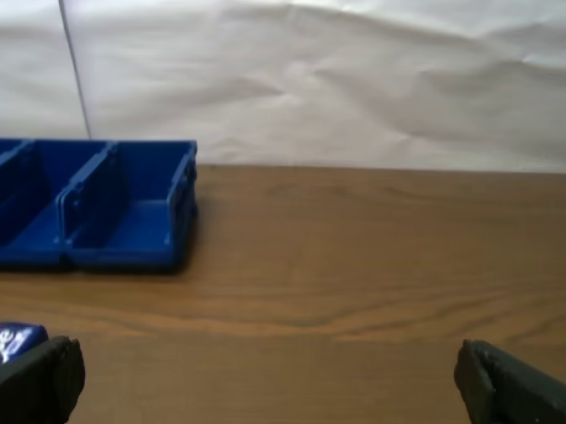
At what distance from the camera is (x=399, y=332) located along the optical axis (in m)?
0.332

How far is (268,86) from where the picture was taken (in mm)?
545

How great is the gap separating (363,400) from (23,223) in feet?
1.298

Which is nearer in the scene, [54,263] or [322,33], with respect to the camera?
[54,263]

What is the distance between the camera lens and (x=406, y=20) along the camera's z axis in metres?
0.511

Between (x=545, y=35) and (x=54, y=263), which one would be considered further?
(x=545, y=35)

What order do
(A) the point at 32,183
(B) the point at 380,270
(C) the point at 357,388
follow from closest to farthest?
1. (C) the point at 357,388
2. (B) the point at 380,270
3. (A) the point at 32,183

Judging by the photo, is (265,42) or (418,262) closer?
(418,262)

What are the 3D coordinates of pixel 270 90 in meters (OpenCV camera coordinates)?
(-0.017, -0.165, 0.548)

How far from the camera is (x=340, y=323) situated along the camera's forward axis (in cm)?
33.9

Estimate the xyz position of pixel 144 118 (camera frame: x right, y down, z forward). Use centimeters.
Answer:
(-19.5, -13.2, 56.6)

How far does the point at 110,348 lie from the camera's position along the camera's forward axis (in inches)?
11.96

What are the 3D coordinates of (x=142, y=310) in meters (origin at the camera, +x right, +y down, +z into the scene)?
(-0.121, 0.085, 0.341)

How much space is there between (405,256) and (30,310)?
35.9cm

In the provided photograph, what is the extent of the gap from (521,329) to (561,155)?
40.0 centimetres

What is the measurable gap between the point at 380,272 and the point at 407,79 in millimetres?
289

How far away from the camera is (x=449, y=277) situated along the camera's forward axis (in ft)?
1.317

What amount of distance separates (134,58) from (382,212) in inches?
14.94

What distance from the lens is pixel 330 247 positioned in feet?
1.431

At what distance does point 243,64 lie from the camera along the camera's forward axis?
0.530m

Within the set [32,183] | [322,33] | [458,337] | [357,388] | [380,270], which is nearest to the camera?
[357,388]

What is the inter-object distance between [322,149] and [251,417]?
1.344 ft

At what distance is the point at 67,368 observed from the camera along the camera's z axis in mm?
88
